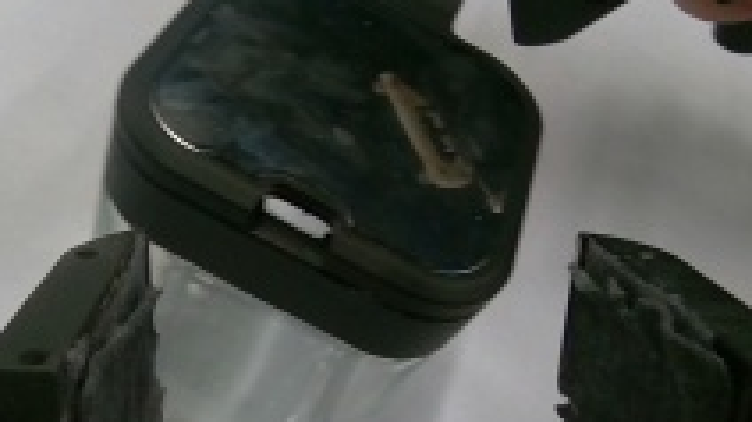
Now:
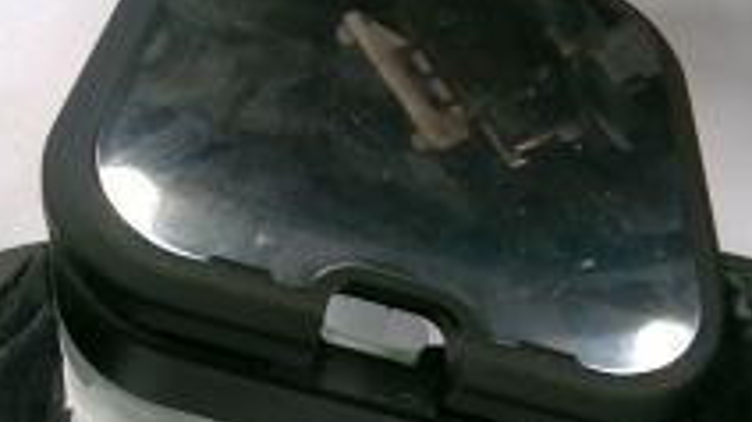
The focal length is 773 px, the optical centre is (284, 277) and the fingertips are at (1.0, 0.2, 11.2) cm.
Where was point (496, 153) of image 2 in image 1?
[392, 140]
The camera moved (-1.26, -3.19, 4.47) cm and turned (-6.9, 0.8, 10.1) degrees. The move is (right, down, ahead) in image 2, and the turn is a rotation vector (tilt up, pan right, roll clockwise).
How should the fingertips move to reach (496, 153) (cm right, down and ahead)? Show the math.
Same point in image 1: (392, 140)
Lens distortion: small
With the camera's turn undone = (392, 140) rotated by (6.9, -0.8, -10.1) degrees = (349, 26)
Parallax in x = 349 − 496 = -147 px
Pixels from centre = 349 − 284 = 65 px
Depth = (focal length × move right − pixels from centre × move ahead) / parallax = (773 × (-1.26) − 65 × 4.47) / (-147) = (-973.98 − 290.55) / (-147) = -1264.53 / (-147) = 8.6 cm
Right of the camera = (x − centre x) × depth / focal length = (496 − 284) × 8.6 / 773 = 2.4 cm
Down from the camera = (y − centre y) × depth / focal length = (153 − 277) × 8.6 / 773 = -1.4 cm
Offset = (right, down, depth) − fingertips = (2.4, -1.4, 8.6) − (1.0, 0.2, 11.2) = (1.4, -1.6, -2.6) cm
Is that point where the fingertips would close? no
